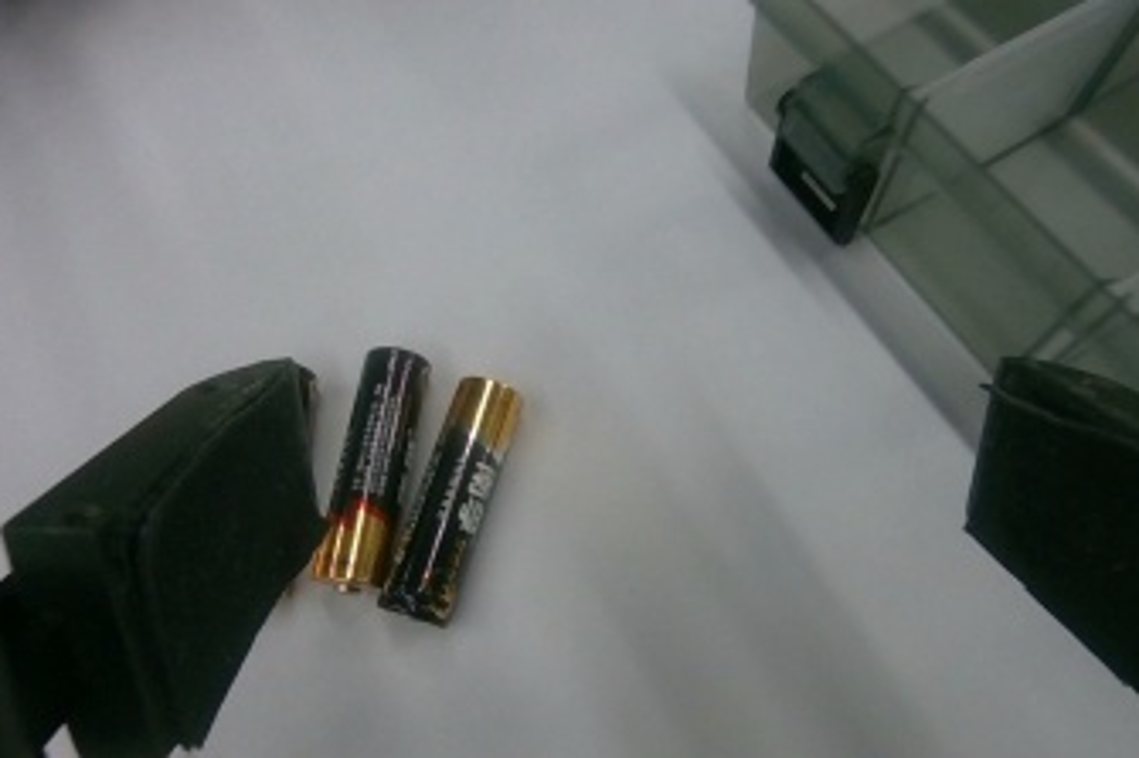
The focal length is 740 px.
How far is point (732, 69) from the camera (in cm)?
19.2
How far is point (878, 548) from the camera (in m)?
0.14
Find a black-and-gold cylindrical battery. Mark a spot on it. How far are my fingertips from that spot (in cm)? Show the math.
Where the fingertips would meet: pixel (645, 450), depth ≈ 11.2 cm
Black-and-gold cylindrical battery: pixel (436, 538), depth ≈ 14.0 cm
Forward = object depth - fingertip depth = 14.0 - 11.2 = 2.8 cm
Right of the fingertips ≈ -3.7 cm
Down from the fingertips ≈ 1.8 cm
Total distance = √(forward² + right² + down²) = √(2.8² + (-3.7)² + 1.8²) = 5.0 cm
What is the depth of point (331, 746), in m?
0.14
